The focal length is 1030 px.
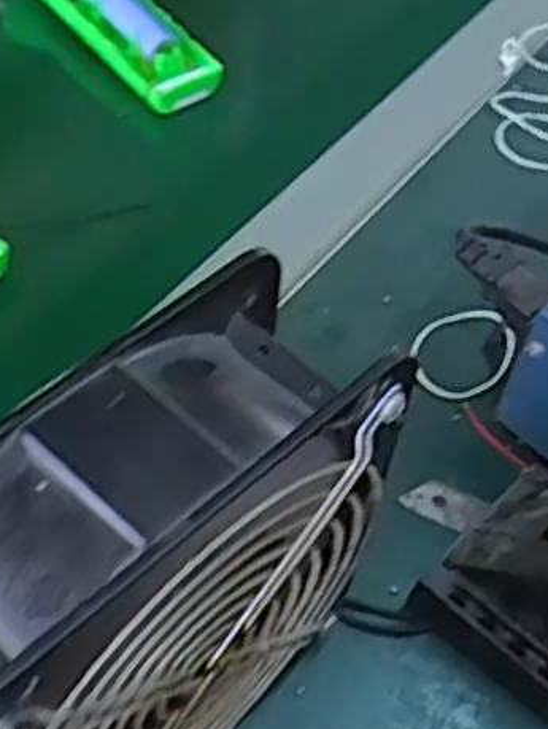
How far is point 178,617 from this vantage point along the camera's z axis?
0.776 ft

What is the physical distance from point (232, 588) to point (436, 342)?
0.755 feet

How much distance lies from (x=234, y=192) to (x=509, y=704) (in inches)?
43.53

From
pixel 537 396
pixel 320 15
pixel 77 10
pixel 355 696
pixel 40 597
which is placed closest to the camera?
pixel 40 597

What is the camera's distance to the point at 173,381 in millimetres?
251

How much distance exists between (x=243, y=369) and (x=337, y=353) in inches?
7.16

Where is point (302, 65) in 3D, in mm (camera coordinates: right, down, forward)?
(32, -347, 1261)

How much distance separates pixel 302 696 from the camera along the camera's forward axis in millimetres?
350

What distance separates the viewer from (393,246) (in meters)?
0.492

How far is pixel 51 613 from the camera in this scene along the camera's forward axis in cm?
21.1

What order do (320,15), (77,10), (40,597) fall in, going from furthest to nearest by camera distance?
1. (320,15)
2. (77,10)
3. (40,597)

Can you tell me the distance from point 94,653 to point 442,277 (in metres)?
0.309

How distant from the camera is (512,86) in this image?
23.04 inches

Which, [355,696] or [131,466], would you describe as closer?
[131,466]

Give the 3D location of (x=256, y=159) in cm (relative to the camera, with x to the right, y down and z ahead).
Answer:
(-2.4, -26.2, 137.2)

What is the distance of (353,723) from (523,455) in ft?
0.448

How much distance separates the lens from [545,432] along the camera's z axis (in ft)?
1.336

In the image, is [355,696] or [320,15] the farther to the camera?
[320,15]

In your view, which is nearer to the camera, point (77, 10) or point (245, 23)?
point (77, 10)

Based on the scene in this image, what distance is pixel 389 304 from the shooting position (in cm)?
47.3

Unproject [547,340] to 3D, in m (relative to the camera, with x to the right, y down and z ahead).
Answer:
(0.100, -0.008, 0.386)

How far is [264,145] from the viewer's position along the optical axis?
1.357m

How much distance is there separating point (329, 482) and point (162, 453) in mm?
48
